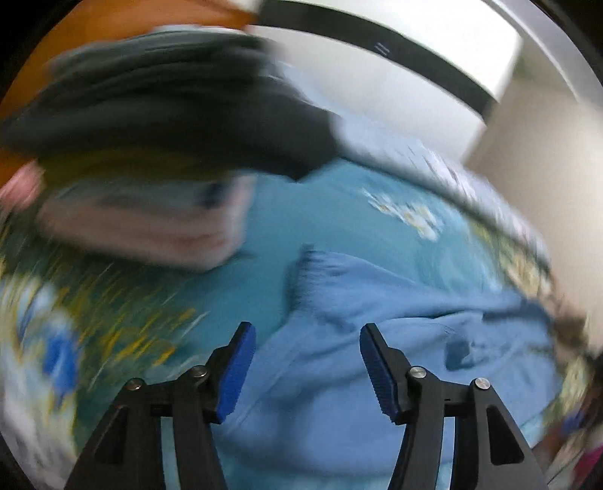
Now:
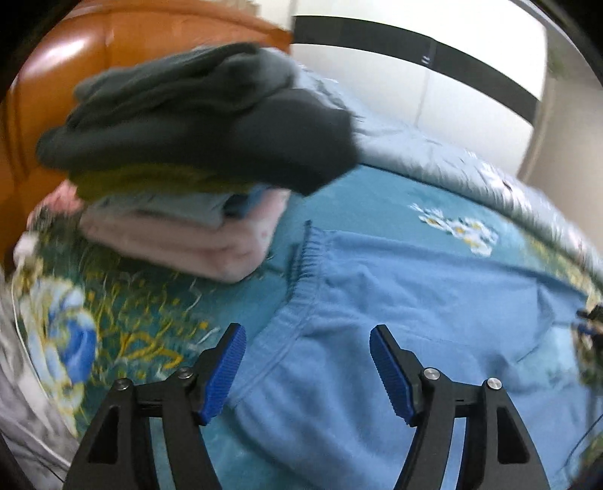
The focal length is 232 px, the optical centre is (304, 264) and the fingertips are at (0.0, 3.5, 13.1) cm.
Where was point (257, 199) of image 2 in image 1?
[232, 186]
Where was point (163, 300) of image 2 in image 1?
[139, 293]
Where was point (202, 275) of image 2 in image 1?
[175, 262]
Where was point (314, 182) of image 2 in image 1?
[299, 173]
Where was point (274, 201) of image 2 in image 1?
[246, 188]
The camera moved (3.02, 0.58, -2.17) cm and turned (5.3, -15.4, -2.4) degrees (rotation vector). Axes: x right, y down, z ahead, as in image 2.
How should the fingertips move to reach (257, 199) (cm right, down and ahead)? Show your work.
Match in image 1: (232, 186)
Lens distortion: too large to triangulate
Depth: about 25.6 cm
Right of the camera: about -5.4 cm
Down from the camera: about -7.6 cm
From the fingertips = (right, down, depth) - fingertips = (-5.4, -7.6, 25.6) - (0.0, 3.5, 13.1) = (-5.4, -11.1, 12.5) cm
If I closed now, would that point be between the fingertips? no
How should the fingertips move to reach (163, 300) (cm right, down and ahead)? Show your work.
Match in image 1: (139, 293)
Lens distortion: too large to triangulate
Depth: about 21.5 cm
Right of the camera: about -15.2 cm
Down from the camera: about 3.9 cm
From the fingertips = (right, down, depth) - fingertips = (-15.2, 3.9, 21.5) - (0.0, 3.5, 13.1) = (-15.2, 0.4, 8.4) cm
If I closed now, would that point be between the fingertips? no
